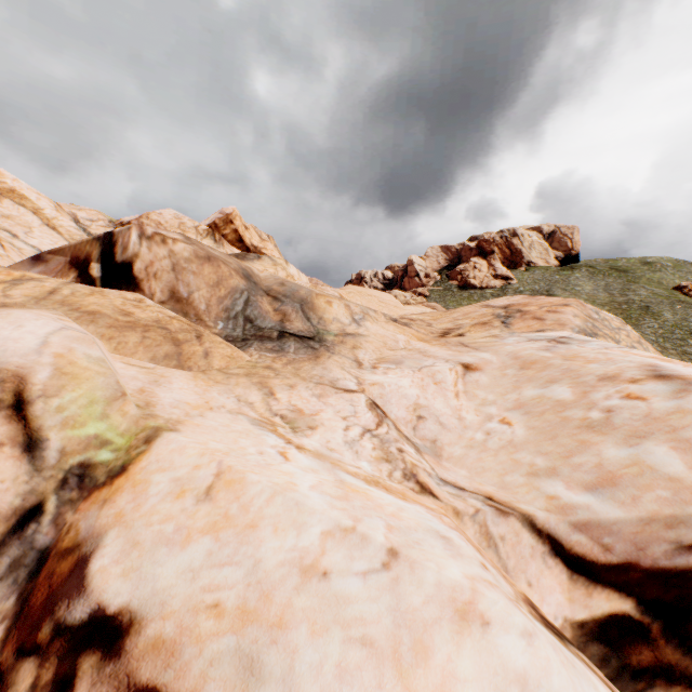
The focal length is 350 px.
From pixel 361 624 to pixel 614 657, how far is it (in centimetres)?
419

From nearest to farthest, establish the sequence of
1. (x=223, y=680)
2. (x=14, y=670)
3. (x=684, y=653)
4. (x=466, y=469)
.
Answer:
1. (x=223, y=680)
2. (x=14, y=670)
3. (x=684, y=653)
4. (x=466, y=469)

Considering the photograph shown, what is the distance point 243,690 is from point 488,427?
6.80 m

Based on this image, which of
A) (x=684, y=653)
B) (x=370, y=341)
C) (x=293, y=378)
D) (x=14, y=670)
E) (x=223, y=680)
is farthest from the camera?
(x=370, y=341)

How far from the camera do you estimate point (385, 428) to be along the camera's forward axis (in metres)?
7.09

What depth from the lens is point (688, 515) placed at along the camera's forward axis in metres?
4.91

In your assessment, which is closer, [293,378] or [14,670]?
[14,670]

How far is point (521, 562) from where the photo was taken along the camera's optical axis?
16.5 ft

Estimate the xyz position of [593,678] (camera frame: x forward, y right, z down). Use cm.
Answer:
(294, 210, 283)

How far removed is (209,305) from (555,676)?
10824 mm

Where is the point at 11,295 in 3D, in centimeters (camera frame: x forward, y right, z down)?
(775, -750, -113)

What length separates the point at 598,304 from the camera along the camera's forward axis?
202 ft

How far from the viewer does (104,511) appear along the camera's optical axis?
4.05 metres

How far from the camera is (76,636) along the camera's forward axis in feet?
9.98

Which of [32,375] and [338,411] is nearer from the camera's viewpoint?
[32,375]

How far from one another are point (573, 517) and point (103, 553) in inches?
253

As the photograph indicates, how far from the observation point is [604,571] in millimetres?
4992

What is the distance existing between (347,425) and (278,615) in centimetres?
421

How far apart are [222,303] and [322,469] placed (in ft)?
24.6

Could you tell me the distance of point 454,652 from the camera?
8.32 feet

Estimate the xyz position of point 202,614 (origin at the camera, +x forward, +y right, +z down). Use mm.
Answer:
(3035, -1257, 2357)

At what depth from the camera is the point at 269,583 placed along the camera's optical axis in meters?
3.16

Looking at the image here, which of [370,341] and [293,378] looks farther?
[370,341]
